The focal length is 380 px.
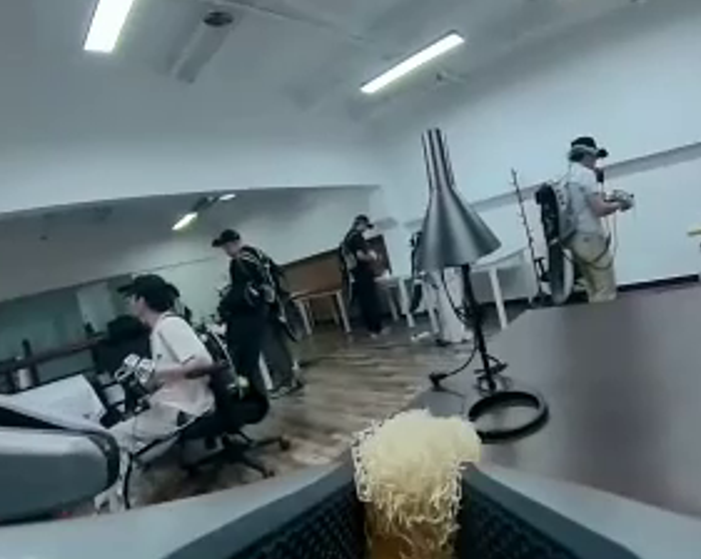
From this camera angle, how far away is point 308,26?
291.5cm

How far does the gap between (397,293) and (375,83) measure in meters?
2.949

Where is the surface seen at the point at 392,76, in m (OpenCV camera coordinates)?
(0.372, -2.022, 3.474)

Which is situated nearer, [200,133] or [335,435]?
[335,435]

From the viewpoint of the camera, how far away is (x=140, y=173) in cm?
339.1

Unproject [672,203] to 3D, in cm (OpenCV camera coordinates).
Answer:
(320.9, -79.5, 293.3)

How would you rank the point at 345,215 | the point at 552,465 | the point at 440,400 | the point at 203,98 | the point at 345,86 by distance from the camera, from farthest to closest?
the point at 345,215 → the point at 345,86 → the point at 203,98 → the point at 440,400 → the point at 552,465

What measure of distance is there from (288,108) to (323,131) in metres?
0.571

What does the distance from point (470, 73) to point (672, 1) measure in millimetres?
2466

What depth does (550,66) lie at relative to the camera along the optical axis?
352.0 centimetres

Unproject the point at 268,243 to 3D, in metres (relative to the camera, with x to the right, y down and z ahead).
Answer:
(-1.428, -0.622, 6.558)

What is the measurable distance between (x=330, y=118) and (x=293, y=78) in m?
0.902

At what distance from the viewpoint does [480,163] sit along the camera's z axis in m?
4.394

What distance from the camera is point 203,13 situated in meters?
2.860

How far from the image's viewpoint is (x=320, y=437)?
235.7cm

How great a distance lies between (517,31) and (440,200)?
13.578 ft

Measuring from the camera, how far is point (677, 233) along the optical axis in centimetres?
295.4

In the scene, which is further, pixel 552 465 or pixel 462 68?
pixel 462 68

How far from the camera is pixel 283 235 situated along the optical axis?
6526 mm

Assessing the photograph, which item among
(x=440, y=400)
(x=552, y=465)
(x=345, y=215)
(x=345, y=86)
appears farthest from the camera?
(x=345, y=215)

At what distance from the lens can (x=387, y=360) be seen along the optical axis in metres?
3.778

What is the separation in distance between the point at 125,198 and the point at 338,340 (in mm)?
3231

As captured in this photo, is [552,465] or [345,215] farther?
[345,215]
